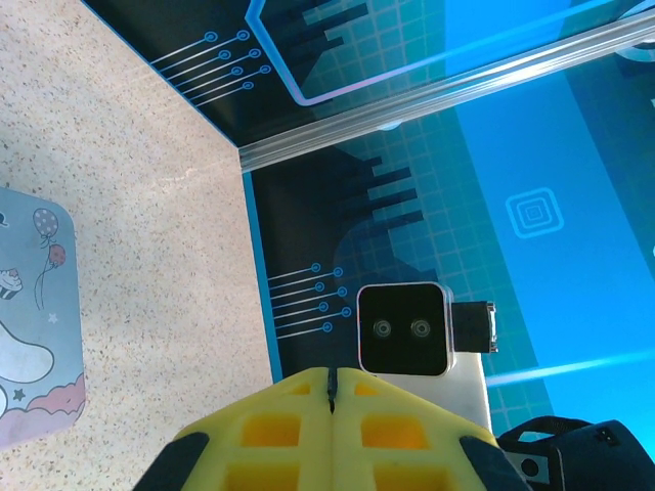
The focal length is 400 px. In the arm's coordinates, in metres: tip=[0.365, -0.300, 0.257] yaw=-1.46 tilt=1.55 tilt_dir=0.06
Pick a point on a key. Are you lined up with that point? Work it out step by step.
Key: at (331, 385)
Spot straight below the gripper: left of the image
Error right in the image ≈ -0.011 m (as if seen from straight overhead; perspective puts the point's pixel right of the landing spot)
Error up in the image ≈ -0.008 m
Image right, in the arm's axes = (cos(yaw), sin(yaw)) = (cos(-1.46), sin(-1.46)) = (0.111, -0.994)
Image up, in the arm's axes = (-sin(yaw), cos(yaw)) = (0.994, 0.111)
Move = error right × image right + error up × image up = -0.011 × (0.111, -0.994) + (-0.008) × (0.994, 0.111) = (-0.009, 0.010) m
Target = tip + move = (0.365, -0.300) + (-0.009, 0.010) = (0.356, -0.290) m
Length of the move = √((-0.009)² + 0.010²) = 0.013 m
Lined up (within 0.02 m)? 0.013 < 0.02, so yes
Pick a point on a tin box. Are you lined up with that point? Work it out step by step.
Tin box: at (31, 338)
Spot straight below the gripper: left of the image
Error right in the image ≈ 0.013 m
Error up in the image ≈ 0.084 m
Image right, in the arm's axes = (cos(yaw), sin(yaw)) = (cos(-1.46), sin(-1.46)) = (0.111, -0.994)
Image up, in the arm's axes = (-sin(yaw), cos(yaw)) = (0.994, 0.111)
Move = error right × image right + error up × image up = 0.013 × (0.111, -0.994) + 0.084 × (0.994, 0.111) = (0.085, -0.004) m
Target = tip + move = (0.365, -0.300) + (0.085, -0.004) = (0.450, -0.304) m
Length of the move = √(0.085² + (-0.004)²) = 0.085 m
Lined up (within 0.02 m)? 0.085 ≥ 0.02, so no
